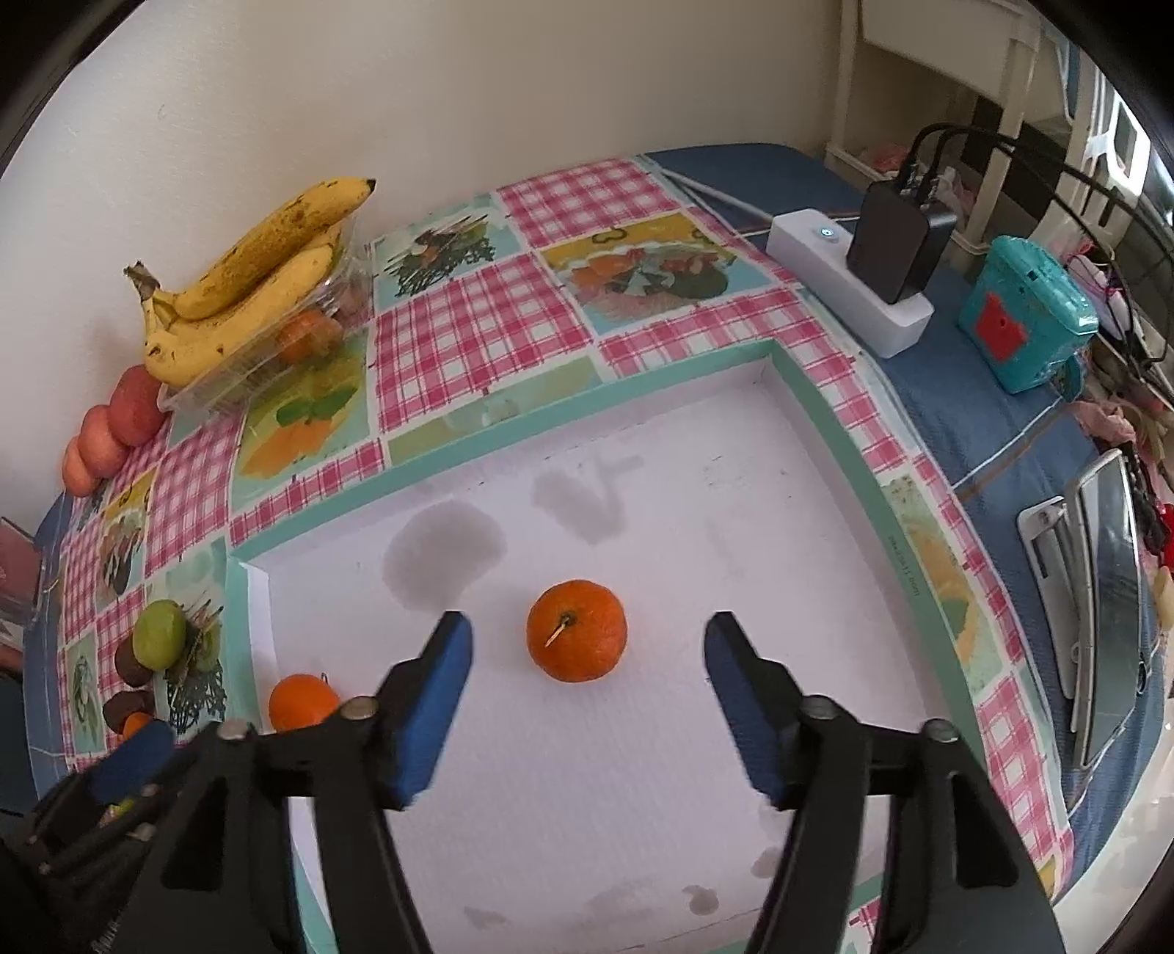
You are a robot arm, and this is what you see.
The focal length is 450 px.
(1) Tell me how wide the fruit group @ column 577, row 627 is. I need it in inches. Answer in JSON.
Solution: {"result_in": 1.3}
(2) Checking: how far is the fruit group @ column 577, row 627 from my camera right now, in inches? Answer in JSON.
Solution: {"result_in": 5.3}
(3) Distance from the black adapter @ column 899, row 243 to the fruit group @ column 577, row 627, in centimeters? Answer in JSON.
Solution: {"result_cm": 22.5}
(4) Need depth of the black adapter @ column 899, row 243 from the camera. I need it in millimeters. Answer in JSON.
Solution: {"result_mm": 150}
